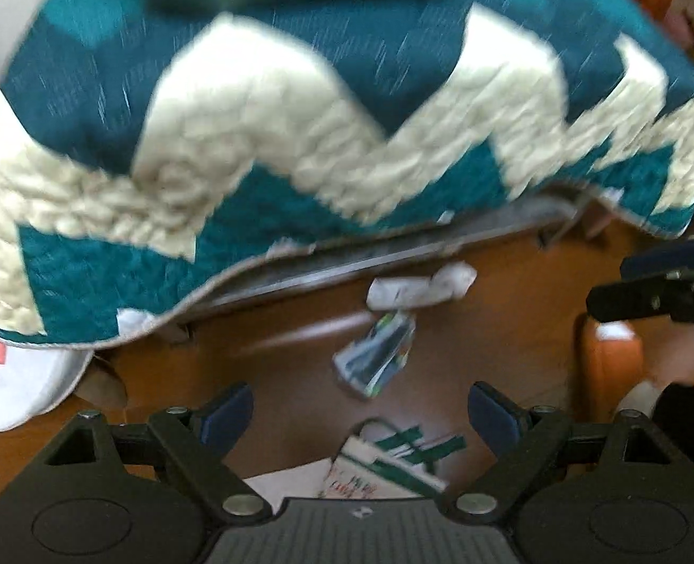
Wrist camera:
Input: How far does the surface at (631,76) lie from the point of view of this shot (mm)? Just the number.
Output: 208
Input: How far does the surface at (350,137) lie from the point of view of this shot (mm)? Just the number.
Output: 203
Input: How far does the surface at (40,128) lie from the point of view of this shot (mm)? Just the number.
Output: 134
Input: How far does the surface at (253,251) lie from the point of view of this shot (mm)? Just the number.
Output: 301
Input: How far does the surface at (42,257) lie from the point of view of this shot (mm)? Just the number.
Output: 184
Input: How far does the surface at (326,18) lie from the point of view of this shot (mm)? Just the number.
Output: 167
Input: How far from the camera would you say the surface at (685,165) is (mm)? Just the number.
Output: 318
